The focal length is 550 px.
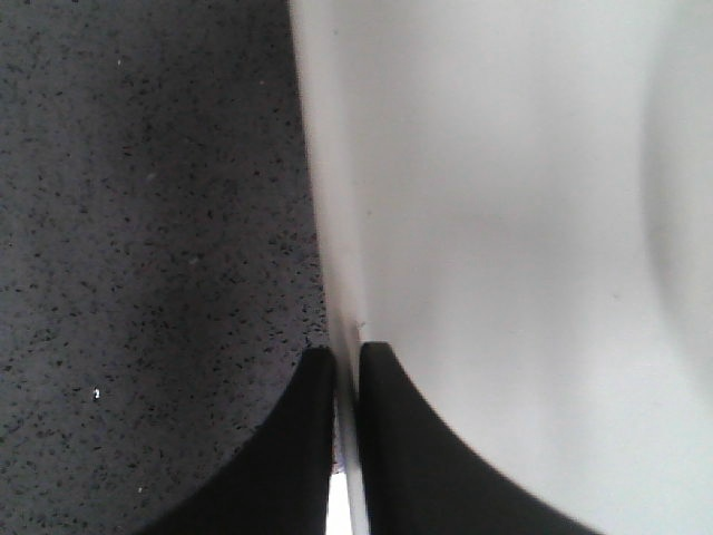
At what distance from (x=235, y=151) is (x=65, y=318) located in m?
0.10

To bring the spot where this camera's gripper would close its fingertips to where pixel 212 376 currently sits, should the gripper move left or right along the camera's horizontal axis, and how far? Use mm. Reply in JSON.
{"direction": "left", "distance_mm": 54}

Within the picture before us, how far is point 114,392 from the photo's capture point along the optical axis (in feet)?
0.73

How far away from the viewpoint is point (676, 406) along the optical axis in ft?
0.52

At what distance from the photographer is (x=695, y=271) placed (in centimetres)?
15.9

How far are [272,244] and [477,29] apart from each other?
116 mm

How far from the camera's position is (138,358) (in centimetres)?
22.5

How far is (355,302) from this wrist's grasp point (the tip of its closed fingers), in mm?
33

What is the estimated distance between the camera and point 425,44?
6.04 inches

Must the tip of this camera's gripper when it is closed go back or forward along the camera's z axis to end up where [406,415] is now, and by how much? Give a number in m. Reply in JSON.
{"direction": "back", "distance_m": 0.033}

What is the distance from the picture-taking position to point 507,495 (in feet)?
0.23

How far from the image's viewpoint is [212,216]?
227mm

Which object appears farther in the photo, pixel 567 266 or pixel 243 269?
pixel 243 269

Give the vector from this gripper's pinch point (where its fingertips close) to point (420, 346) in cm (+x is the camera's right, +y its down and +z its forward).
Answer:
(2.0, -0.2, 3.0)

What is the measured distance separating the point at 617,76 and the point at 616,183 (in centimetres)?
3.0

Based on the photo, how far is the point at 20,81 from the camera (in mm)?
225

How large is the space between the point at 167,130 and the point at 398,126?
0.12 metres

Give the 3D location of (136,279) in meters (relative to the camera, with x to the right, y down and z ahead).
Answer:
(-0.084, 0.015, 0.225)

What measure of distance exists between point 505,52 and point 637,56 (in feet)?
0.12

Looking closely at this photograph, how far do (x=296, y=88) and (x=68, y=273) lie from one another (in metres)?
0.12

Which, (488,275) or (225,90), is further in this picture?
(225,90)

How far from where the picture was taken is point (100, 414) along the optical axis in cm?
22.4

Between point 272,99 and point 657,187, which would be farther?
point 272,99

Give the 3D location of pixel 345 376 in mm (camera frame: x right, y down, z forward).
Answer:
(0, 32, 133)

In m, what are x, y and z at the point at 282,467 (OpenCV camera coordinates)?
(-0.008, 0.030, 0.073)
